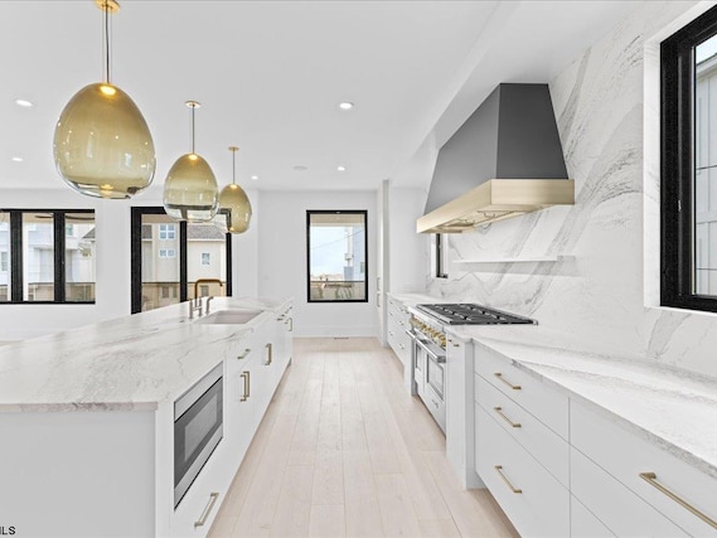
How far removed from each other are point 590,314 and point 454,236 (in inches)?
114

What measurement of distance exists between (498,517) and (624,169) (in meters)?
1.84

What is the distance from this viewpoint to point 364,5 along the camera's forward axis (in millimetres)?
2268

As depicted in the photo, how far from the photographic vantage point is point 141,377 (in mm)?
1557

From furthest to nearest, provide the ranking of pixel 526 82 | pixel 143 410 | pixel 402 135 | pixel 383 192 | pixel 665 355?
pixel 383 192, pixel 402 135, pixel 526 82, pixel 665 355, pixel 143 410

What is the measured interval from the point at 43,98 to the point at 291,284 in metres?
4.82

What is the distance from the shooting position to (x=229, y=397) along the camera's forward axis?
2.29m

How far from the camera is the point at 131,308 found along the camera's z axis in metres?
7.70

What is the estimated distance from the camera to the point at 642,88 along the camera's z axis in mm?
1954

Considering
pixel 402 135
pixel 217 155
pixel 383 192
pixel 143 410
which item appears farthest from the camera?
pixel 383 192

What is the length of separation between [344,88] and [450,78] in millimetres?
812

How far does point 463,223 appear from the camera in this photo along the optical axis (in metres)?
3.98

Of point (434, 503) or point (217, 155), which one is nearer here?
point (434, 503)

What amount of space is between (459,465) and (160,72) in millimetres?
3274

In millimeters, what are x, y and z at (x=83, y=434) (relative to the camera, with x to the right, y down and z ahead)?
(-832, 500, 1305)

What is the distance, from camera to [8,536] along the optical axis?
1.29 m

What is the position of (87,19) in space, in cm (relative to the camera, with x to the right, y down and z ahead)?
(-149, -137, 237)

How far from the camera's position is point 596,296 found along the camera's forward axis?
7.34 ft

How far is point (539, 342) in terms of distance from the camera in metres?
2.20

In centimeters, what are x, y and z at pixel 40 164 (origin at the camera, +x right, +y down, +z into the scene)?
(-429, -141, 583)

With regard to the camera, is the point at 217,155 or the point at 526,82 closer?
the point at 526,82

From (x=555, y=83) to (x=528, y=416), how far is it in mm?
2124

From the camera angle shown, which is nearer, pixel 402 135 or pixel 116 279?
pixel 402 135
